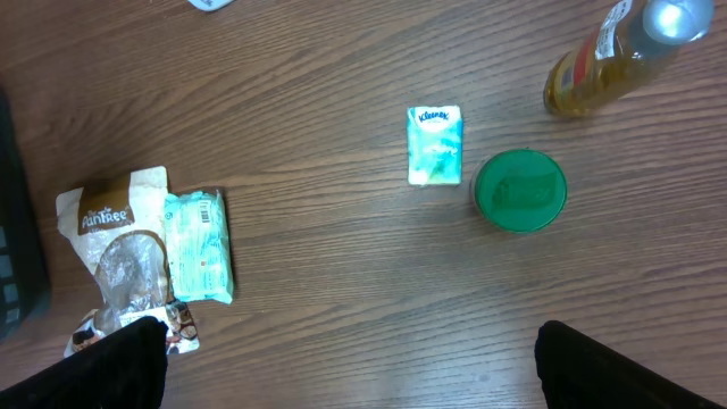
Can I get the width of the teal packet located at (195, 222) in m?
Approx. 0.075 meters
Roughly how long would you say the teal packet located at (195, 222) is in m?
Approx. 0.120 meters
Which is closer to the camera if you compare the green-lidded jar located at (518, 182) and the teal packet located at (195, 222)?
The green-lidded jar
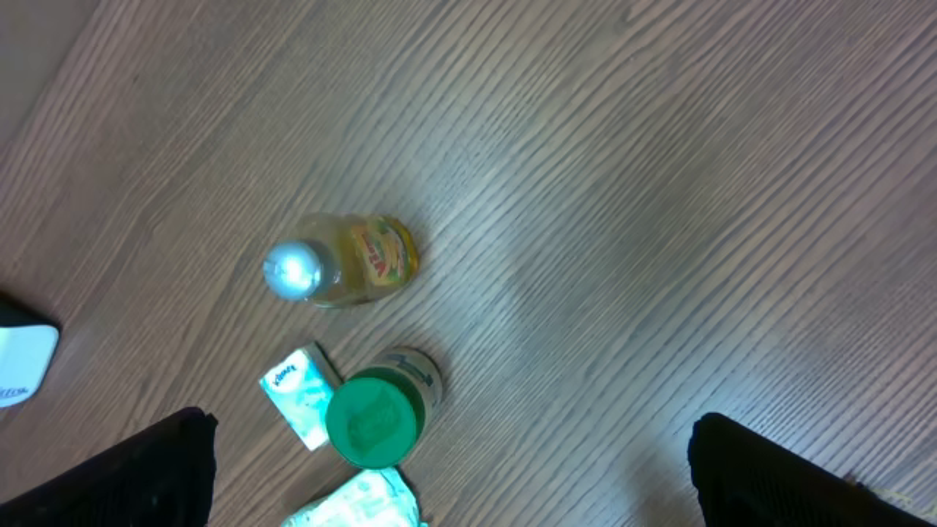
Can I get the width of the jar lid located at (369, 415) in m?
Approx. 0.065 meters
